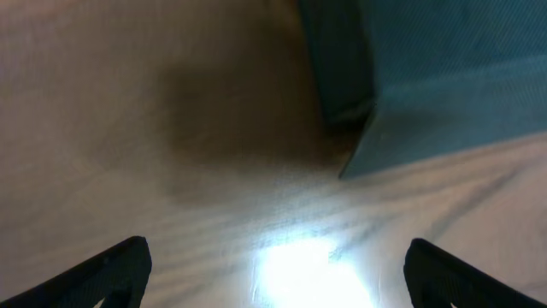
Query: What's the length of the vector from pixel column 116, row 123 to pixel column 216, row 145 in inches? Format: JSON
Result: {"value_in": 2.3}
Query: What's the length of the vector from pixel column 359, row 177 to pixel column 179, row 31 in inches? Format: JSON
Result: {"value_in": 5.3}
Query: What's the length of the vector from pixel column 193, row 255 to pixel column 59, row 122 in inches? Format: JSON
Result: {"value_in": 4.3}
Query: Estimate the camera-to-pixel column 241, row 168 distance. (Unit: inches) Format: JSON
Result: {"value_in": 6.4}
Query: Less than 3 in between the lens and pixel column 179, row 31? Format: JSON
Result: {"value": false}
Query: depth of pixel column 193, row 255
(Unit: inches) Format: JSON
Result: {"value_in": 6.5}
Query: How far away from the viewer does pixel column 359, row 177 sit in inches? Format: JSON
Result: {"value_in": 6.4}
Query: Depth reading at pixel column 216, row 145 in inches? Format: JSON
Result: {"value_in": 6.4}
